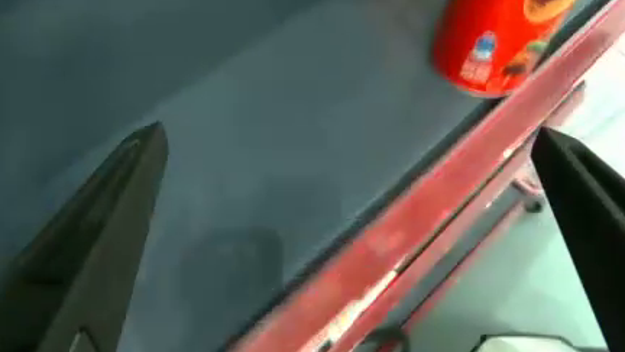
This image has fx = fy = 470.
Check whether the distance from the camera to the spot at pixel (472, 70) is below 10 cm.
no
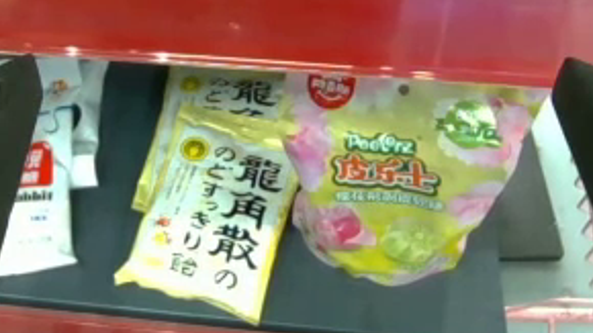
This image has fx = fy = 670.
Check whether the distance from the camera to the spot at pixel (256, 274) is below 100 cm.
yes
